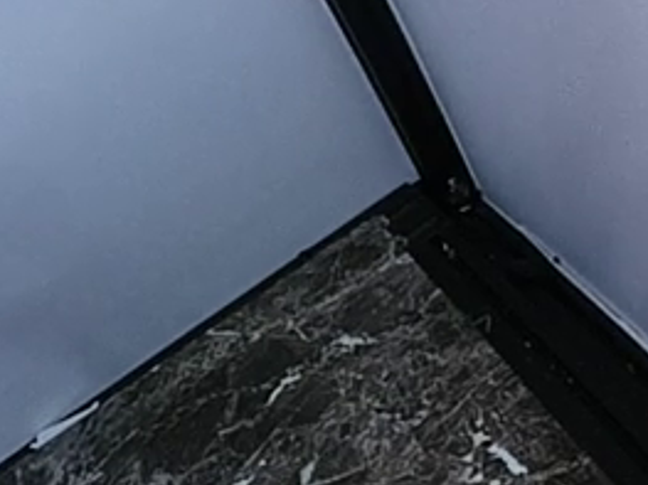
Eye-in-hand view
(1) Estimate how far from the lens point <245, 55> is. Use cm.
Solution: 53.8 cm.
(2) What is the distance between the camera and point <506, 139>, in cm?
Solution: 48.9 cm.
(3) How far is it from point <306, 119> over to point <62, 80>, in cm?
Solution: 16.7 cm.
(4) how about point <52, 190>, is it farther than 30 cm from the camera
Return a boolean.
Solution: True
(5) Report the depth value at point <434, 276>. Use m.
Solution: 0.525 m.
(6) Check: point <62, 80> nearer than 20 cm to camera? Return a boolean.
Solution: False
